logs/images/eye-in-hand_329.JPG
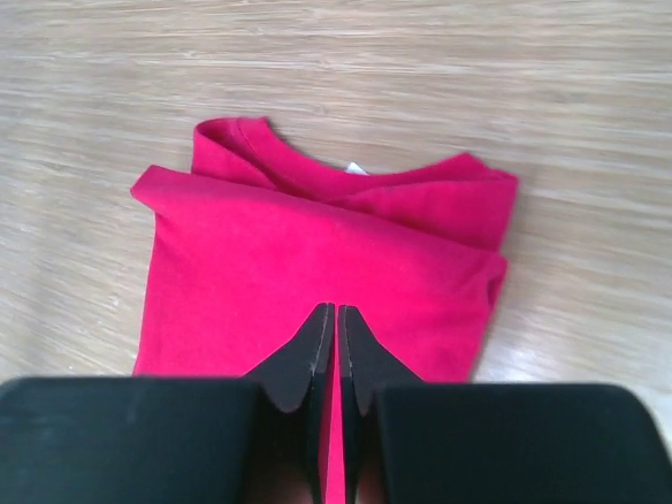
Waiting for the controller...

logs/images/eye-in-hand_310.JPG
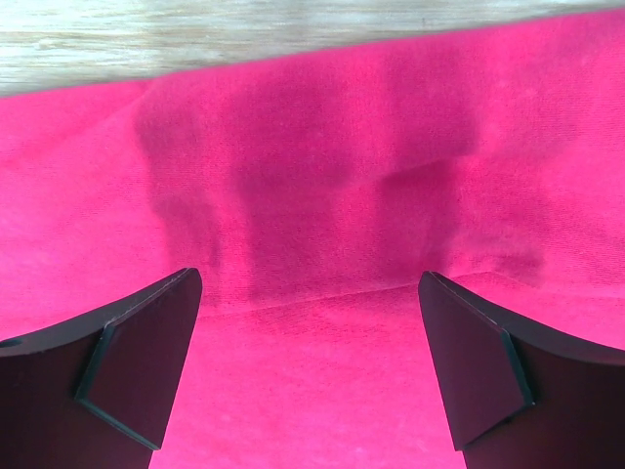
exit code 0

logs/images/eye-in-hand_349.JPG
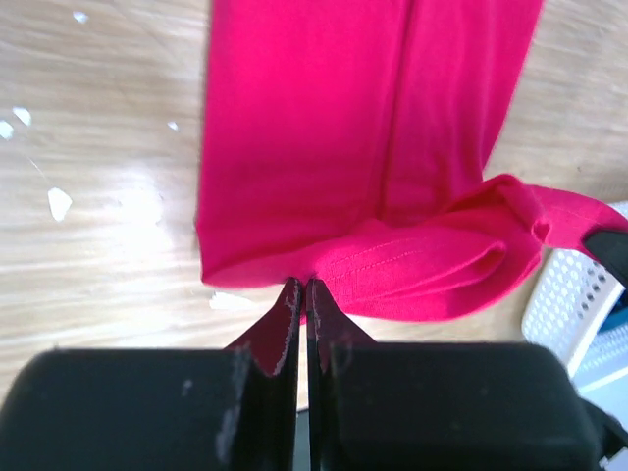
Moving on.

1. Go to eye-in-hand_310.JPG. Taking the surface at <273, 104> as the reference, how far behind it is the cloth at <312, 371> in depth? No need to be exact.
around 39 mm
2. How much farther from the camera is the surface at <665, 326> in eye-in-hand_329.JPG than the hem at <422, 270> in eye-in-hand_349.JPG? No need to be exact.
32 mm
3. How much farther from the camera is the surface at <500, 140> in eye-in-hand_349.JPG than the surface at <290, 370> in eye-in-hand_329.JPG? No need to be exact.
236 mm
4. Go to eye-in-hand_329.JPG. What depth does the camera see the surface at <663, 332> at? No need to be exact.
around 216 mm
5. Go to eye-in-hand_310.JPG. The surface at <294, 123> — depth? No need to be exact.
around 142 mm
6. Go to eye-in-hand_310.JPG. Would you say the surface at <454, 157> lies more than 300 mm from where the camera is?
no
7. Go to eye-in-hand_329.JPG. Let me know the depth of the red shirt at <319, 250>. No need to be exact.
around 268 mm
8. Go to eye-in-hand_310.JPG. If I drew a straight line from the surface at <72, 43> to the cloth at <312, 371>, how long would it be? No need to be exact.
around 166 mm
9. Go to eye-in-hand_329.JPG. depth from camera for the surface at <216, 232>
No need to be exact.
around 300 mm
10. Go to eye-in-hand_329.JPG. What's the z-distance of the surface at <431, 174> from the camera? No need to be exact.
around 265 mm
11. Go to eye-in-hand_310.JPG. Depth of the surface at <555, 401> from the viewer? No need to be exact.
around 66 mm
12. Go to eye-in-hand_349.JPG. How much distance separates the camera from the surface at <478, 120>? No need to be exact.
around 288 mm
